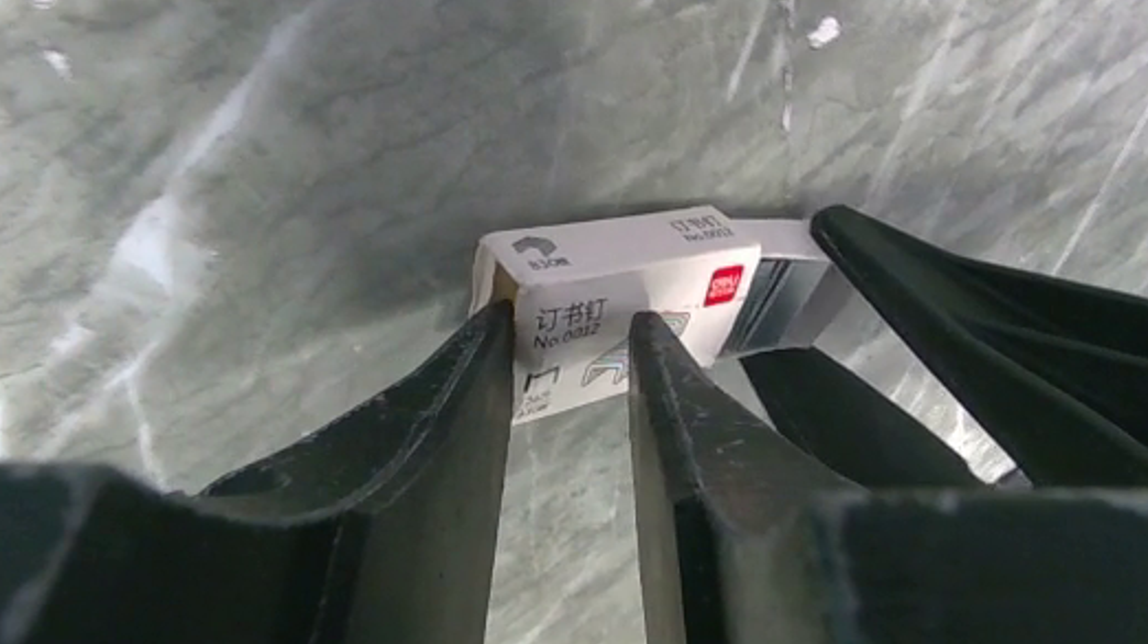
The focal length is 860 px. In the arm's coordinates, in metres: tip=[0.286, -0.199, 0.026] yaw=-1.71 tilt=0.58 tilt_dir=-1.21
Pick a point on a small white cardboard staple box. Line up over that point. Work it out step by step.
Small white cardboard staple box: pixel (577, 282)
Where the gripper would land: (570, 322)
Error right in the picture: about 0.002 m
Error up in the picture: about 0.009 m
Picture right, in the arm's axes = (cos(yaw), sin(yaw)) = (cos(-1.71), sin(-1.71)) = (-0.139, -0.990)
Picture up, in the arm's axes = (-sin(yaw), cos(yaw)) = (0.990, -0.139)
Move = error right * picture right + error up * picture up = 0.002 * (-0.139, -0.990) + 0.009 * (0.990, -0.139) = (0.009, -0.003) m
Target = tip + move = (0.286, -0.199) + (0.009, -0.003) = (0.295, -0.202) m
Distance to move = sqrt(0.009^2 + (-0.003)^2) = 0.009 m
Lined up before moving (within 0.02 m)? 0.009 < 0.02, so yes
